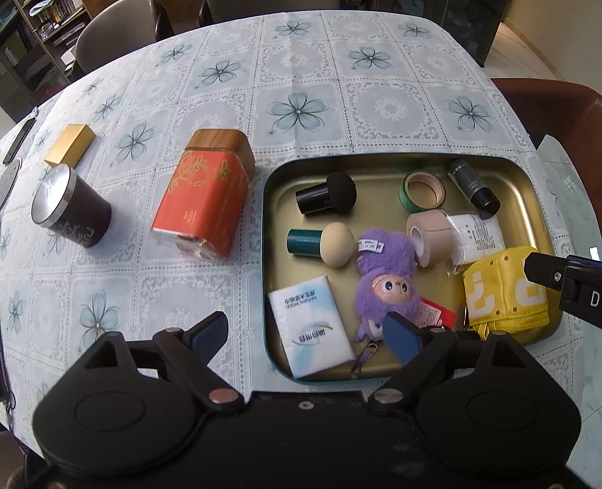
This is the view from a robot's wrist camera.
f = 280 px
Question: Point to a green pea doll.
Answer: no green pea doll visible

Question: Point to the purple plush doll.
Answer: column 388, row 278

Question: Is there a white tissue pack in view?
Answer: yes

